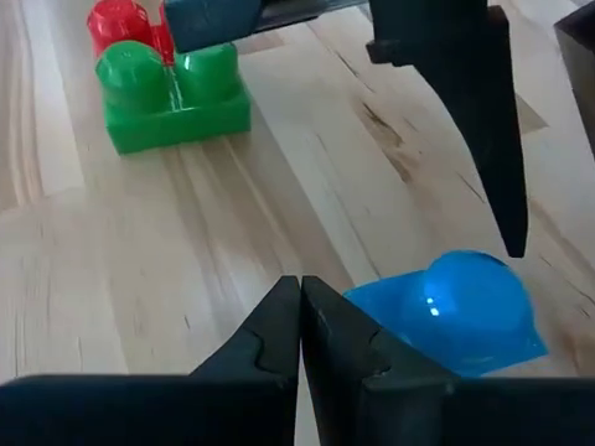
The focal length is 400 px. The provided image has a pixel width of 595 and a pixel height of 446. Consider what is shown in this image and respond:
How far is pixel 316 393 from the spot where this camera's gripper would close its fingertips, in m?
0.029

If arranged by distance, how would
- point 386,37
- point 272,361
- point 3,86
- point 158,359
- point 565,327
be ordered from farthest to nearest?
point 3,86
point 565,327
point 158,359
point 386,37
point 272,361

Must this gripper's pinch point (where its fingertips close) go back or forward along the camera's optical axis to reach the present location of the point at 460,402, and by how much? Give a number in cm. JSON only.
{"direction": "back", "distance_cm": 7.4}

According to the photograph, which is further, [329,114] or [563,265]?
[329,114]

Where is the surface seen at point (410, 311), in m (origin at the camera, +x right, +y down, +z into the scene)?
(0.031, 0.024, 0.112)

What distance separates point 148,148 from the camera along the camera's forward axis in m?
0.178

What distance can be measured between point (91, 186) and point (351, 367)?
0.147 meters

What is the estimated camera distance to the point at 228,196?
0.171 metres

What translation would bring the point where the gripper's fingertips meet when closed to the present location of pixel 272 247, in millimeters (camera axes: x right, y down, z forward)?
(-12, -10, 52)

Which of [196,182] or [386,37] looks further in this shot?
[196,182]

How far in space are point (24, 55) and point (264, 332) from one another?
0.727 ft

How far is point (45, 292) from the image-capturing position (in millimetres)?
142

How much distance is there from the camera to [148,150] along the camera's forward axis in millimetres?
179

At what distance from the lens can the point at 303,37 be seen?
22.9 centimetres

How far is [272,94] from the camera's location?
20.4 cm

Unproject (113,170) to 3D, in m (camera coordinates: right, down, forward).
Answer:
(-0.082, -0.023, 0.172)

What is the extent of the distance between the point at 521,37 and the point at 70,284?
27.3 cm

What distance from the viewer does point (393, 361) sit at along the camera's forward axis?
64 millimetres

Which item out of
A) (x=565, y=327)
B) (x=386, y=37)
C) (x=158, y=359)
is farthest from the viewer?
(x=565, y=327)

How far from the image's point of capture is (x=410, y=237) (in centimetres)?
17.1

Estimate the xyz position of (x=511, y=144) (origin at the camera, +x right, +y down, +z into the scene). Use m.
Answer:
(0.055, -0.020, 0.107)

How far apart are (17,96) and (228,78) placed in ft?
0.369

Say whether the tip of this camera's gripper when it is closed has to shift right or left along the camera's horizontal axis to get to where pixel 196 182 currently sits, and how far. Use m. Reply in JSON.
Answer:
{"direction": "left", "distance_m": 0.046}

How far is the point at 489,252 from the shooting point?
0.561 feet

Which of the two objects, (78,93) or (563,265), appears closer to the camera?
(563,265)

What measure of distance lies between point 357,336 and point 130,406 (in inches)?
1.81
